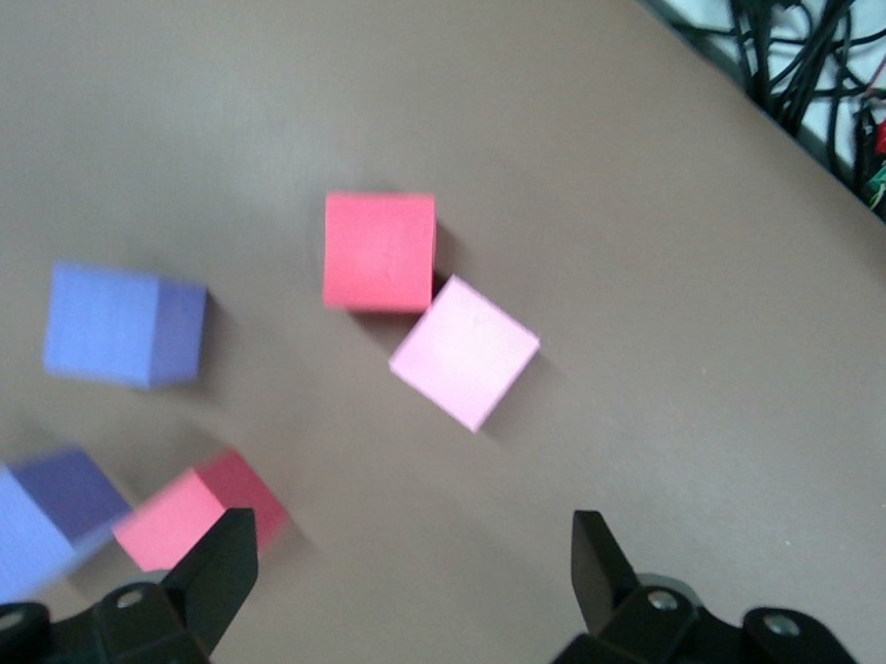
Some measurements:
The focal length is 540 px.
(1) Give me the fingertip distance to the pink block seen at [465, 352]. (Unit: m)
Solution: 0.15 metres
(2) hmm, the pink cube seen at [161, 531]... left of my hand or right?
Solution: left
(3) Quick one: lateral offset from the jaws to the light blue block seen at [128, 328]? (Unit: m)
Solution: left by 0.17 metres
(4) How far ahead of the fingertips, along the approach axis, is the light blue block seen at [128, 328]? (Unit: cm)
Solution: 14 centimetres
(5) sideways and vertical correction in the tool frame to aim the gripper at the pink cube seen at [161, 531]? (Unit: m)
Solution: left by 0.15 metres, down by 0.06 metres
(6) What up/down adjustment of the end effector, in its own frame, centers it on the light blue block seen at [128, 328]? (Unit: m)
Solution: up by 0.06 metres
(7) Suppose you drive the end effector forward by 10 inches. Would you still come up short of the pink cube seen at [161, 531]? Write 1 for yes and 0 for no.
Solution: 0
